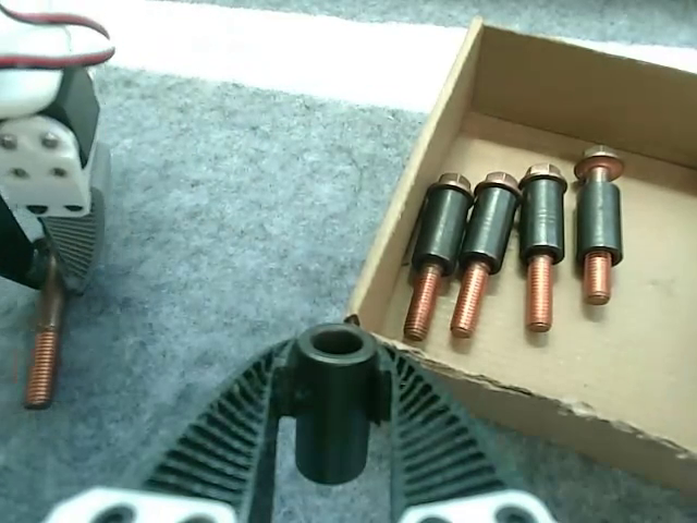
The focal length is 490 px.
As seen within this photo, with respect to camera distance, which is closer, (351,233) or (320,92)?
(351,233)

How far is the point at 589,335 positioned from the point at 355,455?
11.9 centimetres

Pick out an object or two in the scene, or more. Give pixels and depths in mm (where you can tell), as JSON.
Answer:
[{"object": "black sleeve", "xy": [330, 402], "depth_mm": 113}, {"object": "box", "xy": [425, 174]}]

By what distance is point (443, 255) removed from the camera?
0.194 m

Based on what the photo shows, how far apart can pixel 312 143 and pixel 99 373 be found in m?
0.139

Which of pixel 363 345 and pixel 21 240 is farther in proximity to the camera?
pixel 21 240

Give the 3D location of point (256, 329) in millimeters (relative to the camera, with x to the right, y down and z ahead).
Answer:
(-42, 27, 196)

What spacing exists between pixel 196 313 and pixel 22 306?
0.072 metres

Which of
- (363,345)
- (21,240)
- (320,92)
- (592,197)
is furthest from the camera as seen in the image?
(320,92)

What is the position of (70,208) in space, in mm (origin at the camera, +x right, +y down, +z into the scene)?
(-98, -18, 165)

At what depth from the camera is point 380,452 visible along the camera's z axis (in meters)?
0.174

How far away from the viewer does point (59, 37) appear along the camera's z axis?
14.0cm

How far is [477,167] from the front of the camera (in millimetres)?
236

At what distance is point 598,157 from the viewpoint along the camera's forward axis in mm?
216

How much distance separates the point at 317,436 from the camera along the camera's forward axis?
11.7cm

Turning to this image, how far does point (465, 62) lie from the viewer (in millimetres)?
201

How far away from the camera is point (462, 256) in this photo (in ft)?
0.654

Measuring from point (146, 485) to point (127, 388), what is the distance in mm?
121
